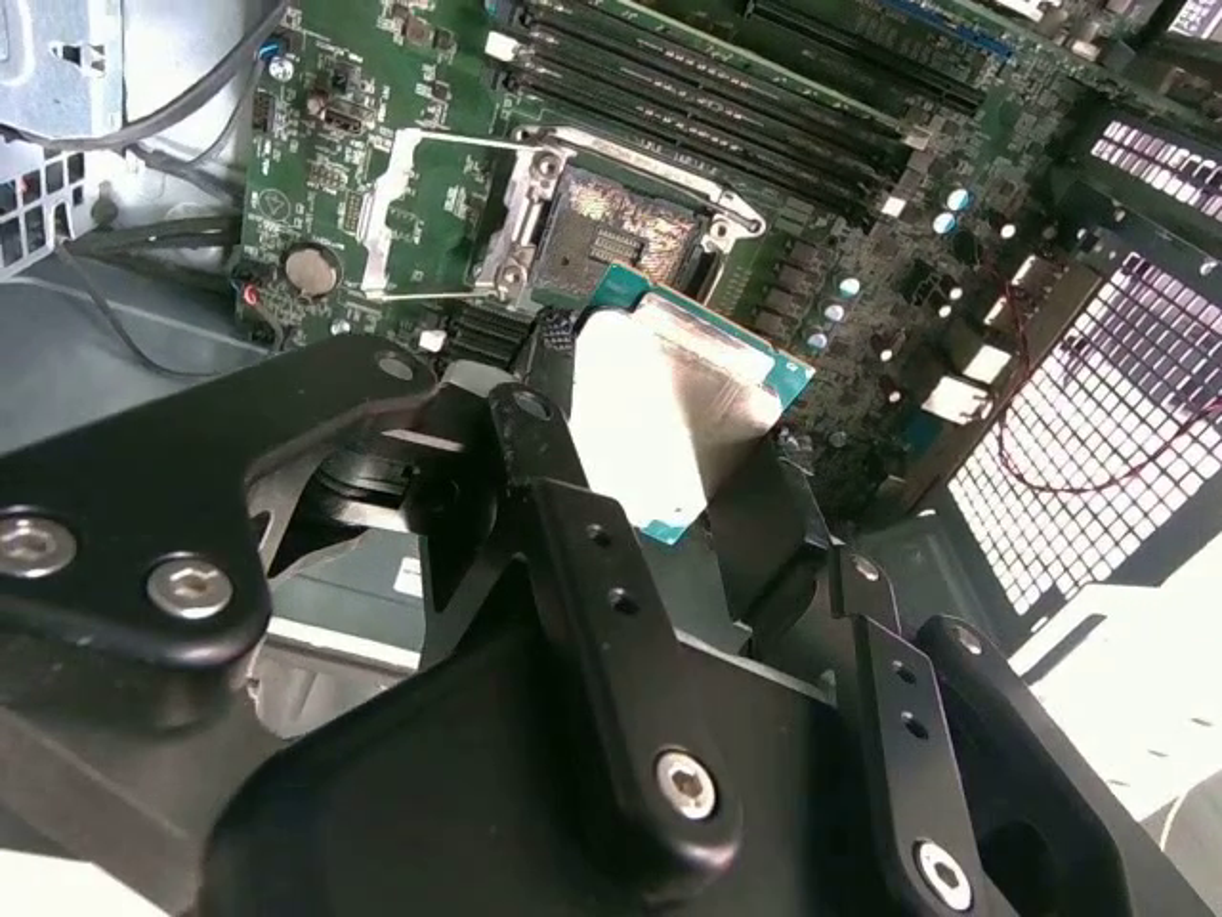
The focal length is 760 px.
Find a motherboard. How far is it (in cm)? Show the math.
Position in the image: (821, 167)
Edge pixels: (243, 259), (1056, 259)
Span in pixels = 1056 - 243 = 813 px
True span ≈ 32.1 cm
Distance = focal length × true span / span in pixels = 760 × 32.1 / 813 = 30.0 cm
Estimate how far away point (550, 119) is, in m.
0.274
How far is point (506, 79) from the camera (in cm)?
25.7
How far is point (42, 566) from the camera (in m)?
0.057
